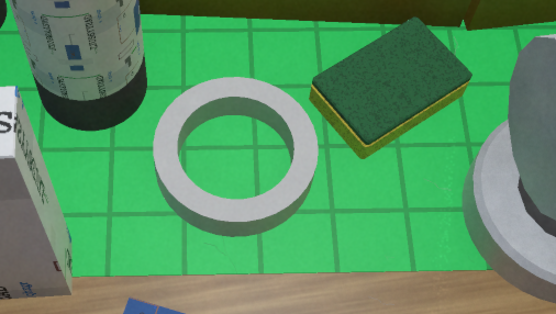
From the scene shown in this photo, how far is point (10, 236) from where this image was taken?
0.451 metres

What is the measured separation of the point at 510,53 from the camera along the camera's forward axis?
649mm

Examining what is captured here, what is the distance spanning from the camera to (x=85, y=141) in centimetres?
59.0

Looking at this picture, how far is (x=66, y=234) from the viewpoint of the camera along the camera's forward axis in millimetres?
530

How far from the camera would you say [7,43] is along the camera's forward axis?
0.623 metres

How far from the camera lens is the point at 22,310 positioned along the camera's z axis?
1.747 feet

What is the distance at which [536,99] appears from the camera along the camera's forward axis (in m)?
0.481

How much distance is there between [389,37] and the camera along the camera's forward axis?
0.615 metres

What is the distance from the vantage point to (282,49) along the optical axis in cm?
63.7
